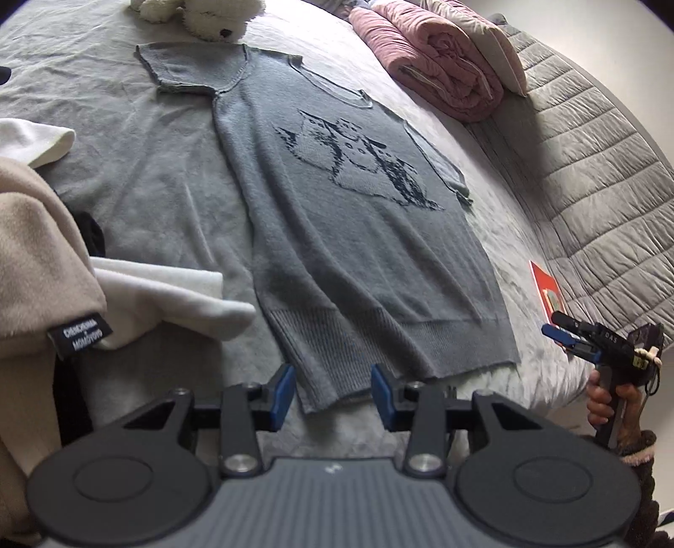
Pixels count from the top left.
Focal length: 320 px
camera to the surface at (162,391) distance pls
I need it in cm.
It's roughly 14.9 centimeters from the lens.
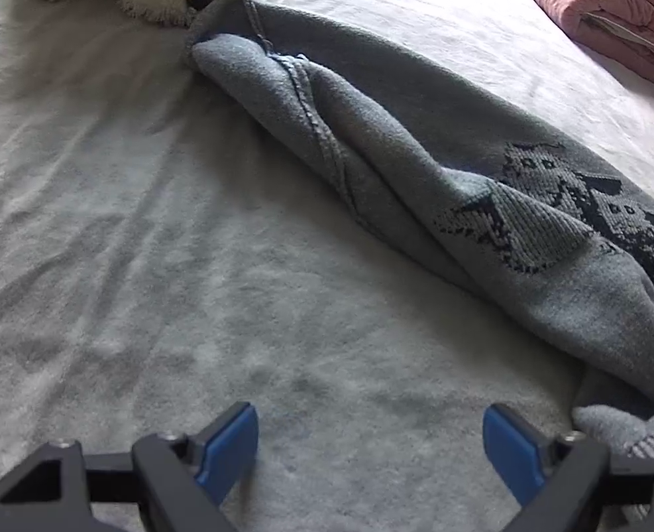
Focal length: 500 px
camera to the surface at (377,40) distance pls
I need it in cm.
It's roughly 30.8 centimeters from the lens.
